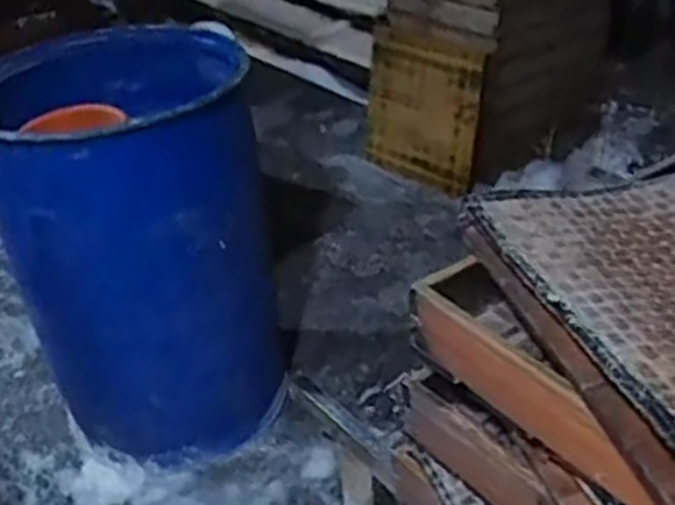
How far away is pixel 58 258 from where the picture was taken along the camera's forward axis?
5.203 ft

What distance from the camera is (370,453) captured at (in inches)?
54.66

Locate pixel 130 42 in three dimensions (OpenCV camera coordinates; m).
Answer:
(-0.444, -0.451, 1.774)

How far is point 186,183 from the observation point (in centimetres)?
150.4

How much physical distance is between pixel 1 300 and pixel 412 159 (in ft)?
4.551

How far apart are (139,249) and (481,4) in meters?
1.302

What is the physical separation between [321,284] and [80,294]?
0.891 metres

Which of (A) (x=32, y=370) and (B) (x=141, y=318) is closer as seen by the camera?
(B) (x=141, y=318)

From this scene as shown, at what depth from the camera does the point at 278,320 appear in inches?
86.44

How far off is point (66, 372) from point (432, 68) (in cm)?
149.5

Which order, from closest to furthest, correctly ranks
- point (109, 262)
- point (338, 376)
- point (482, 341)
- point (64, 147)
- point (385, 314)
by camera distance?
point (482, 341) < point (64, 147) < point (109, 262) < point (338, 376) < point (385, 314)

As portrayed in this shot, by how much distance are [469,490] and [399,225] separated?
63.74 inches

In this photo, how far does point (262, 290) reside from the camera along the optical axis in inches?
76.98

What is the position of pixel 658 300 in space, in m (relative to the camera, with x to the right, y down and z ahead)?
(0.335, 0.051, 0.859)

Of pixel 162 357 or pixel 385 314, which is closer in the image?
pixel 162 357

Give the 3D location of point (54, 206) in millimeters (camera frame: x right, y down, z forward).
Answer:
(-518, -84, 1497)

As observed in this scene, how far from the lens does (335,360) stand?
229.9cm

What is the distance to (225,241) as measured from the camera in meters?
1.654

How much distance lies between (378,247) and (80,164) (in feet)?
4.070

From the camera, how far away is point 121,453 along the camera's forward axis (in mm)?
1946

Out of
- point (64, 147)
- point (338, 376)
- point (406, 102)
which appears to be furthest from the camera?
point (406, 102)

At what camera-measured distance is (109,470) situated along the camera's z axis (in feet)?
6.382

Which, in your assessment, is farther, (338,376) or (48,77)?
(338,376)
